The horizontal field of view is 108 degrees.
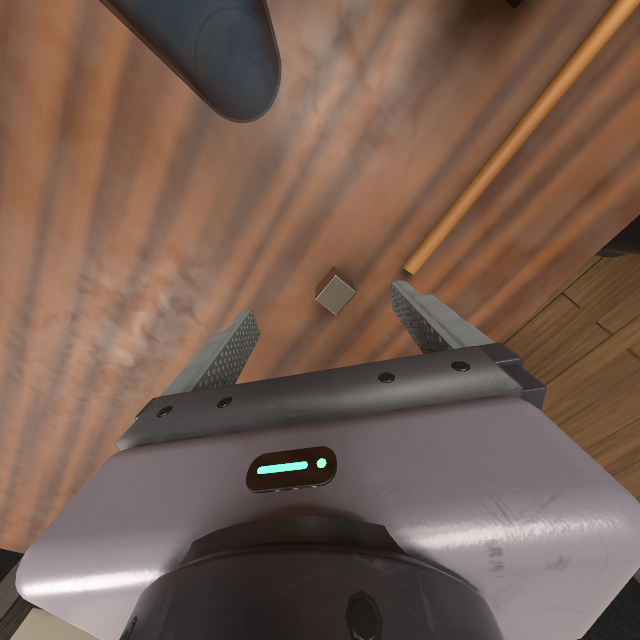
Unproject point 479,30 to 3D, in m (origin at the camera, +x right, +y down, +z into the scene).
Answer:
(0.126, -0.229, 0.182)

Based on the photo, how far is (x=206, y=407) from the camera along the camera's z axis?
72 millimetres

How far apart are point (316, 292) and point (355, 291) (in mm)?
42

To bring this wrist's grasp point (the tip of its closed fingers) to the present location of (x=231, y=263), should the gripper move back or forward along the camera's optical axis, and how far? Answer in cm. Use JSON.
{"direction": "forward", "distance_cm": 7.3}

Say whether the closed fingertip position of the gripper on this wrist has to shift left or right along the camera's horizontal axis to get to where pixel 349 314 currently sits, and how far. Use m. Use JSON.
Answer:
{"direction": "right", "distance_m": 0.035}

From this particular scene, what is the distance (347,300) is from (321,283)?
0.124 feet

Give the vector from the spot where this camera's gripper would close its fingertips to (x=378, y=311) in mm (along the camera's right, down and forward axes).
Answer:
(70, -2, 97)

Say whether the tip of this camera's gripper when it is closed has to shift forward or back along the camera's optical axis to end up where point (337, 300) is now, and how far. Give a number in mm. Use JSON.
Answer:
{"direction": "forward", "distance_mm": 49}

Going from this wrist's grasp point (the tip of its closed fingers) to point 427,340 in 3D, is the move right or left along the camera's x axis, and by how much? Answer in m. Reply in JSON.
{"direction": "right", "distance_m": 0.053}

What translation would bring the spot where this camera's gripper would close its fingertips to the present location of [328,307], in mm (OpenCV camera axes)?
(7, -5, 52)

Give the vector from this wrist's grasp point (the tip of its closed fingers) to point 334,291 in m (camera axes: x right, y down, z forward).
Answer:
(0.013, -0.021, 0.045)

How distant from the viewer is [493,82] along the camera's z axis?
194 mm

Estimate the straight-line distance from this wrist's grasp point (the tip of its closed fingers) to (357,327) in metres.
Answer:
0.12

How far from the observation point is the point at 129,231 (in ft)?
0.80

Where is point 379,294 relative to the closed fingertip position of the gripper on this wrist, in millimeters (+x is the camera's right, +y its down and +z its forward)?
(69, -22, 88)

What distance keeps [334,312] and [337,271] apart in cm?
4.4

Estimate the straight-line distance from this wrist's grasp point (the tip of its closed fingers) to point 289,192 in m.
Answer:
0.13

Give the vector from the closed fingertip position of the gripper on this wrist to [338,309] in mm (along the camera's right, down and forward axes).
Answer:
(18, -3, 53)

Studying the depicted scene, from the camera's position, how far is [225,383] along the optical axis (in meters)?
0.13

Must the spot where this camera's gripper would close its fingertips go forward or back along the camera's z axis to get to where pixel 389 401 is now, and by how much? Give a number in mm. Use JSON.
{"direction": "back", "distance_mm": 127}
